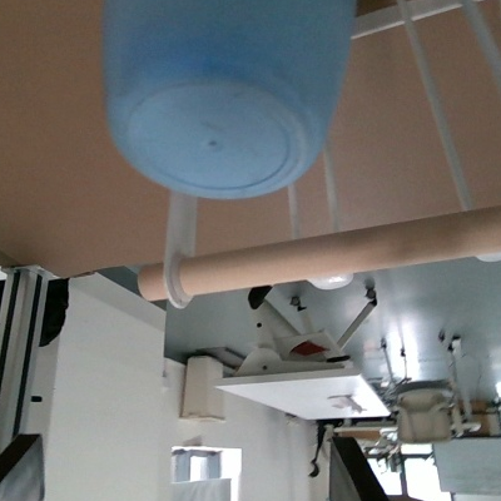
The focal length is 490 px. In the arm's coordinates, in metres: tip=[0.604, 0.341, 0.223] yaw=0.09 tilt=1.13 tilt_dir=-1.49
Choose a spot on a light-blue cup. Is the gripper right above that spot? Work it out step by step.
Light-blue cup: pixel (226, 46)
Where the gripper would land: (193, 241)
Error right in the picture ≈ 0.013 m
Error up in the picture ≈ 0.096 m
Picture right, in the arm's axes = (cos(yaw), sin(yaw)) = (cos(0.09), sin(0.09)) = (0.996, 0.090)
Picture up, in the arm's axes = (-sin(yaw), cos(yaw)) = (-0.090, 0.996)
Move = error right · picture right + error up · picture up = 0.013 · (0.996, 0.090) + 0.096 · (-0.090, 0.996) = (0.004, 0.097) m
Target = tip + move = (0.604, 0.341) + (0.004, 0.097) = (0.608, 0.438) m
Length of the move = √(0.004² + 0.097²) = 0.097 m
Lined up (within 0.02 m)? 0.097 ≥ 0.02, so no
